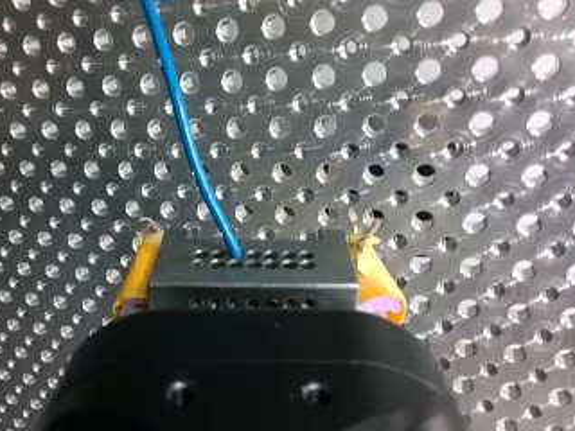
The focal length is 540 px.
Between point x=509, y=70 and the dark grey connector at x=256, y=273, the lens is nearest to the dark grey connector at x=256, y=273.
